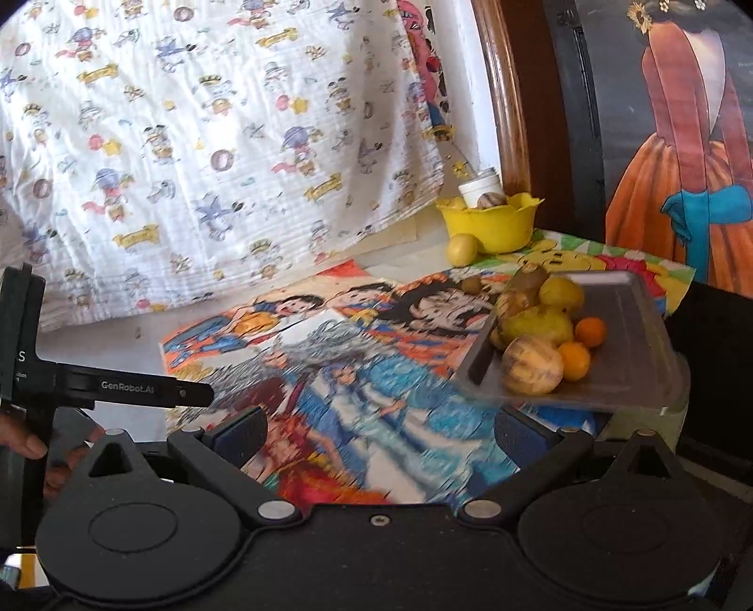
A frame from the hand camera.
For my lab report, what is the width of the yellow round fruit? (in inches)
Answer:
Around 2.6 in across.
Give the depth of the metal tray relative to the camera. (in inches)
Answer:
The metal tray sits about 11.7 in away.
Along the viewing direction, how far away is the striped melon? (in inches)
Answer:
Its depth is about 9.8 in.
